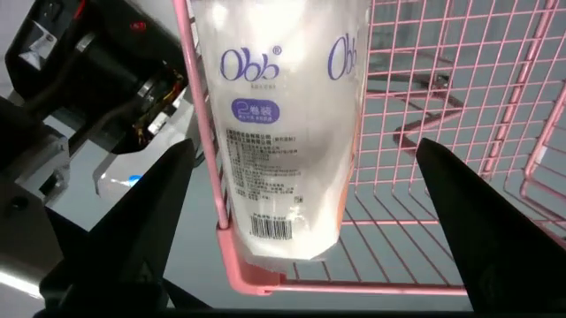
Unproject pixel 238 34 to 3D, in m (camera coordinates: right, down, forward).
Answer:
(-0.019, -0.056, 0.129)

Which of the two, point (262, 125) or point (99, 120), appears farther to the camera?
point (99, 120)

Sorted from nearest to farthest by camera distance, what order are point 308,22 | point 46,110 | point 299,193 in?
point 308,22
point 299,193
point 46,110

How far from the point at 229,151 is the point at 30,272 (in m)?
0.156

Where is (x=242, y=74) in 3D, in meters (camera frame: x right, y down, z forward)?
(-0.018, -0.040, 0.136)

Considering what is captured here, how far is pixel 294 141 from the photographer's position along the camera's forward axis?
148mm

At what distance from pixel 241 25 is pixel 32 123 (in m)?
0.286

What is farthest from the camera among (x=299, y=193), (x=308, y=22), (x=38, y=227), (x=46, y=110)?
(x=46, y=110)

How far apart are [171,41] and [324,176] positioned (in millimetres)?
607

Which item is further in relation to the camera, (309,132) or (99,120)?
(99,120)

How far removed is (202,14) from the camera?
5.42 inches

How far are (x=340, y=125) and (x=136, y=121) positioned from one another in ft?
2.435

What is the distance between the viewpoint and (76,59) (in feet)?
1.991

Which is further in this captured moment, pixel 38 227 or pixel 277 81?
pixel 38 227

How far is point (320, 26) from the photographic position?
127 millimetres

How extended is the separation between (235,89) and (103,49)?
0.624 m

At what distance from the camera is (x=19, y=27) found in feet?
1.897

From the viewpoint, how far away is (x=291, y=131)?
0.145m

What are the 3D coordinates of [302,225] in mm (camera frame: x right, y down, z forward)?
(13, 39, 173)

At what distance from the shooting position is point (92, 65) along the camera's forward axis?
2.030 ft

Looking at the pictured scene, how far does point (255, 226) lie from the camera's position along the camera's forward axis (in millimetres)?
178

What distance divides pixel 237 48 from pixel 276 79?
23 mm

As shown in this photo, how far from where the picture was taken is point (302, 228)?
0.174 metres
